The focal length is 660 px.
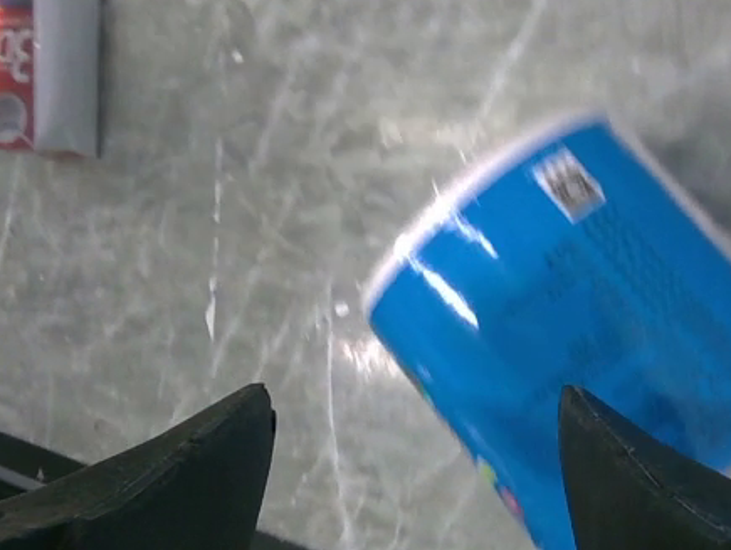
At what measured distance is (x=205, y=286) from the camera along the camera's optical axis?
38.0 centimetres

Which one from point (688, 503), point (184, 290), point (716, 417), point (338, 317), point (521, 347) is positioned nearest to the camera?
point (688, 503)

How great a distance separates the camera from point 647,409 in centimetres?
15.7

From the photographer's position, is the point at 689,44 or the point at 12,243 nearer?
the point at 689,44

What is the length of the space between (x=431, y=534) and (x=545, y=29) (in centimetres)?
23.5

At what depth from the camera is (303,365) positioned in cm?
34.8

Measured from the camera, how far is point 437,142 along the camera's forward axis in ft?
0.99

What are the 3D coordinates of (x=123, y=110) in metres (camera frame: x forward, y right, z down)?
(0.405, -0.139, -0.095)

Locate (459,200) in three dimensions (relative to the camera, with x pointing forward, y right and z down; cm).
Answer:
(18.3, 2.6, -2.0)

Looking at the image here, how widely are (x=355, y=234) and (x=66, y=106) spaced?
0.19 meters

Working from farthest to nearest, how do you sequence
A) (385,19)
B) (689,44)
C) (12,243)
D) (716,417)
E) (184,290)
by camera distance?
(12,243) > (184,290) > (385,19) > (689,44) > (716,417)

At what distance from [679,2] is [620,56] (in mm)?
28

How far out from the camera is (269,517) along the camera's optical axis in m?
0.37

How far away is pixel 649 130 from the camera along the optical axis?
0.25m

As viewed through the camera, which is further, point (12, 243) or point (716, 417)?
point (12, 243)

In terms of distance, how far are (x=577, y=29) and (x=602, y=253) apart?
137 millimetres

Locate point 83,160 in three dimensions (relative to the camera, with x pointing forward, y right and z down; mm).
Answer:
(426, -171, -69)

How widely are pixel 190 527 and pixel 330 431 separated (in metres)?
0.24

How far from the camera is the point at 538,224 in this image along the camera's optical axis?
0.17 meters

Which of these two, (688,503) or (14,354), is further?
(14,354)

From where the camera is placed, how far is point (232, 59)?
1.183 feet

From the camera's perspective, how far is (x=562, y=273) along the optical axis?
170mm

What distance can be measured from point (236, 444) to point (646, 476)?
0.07 meters
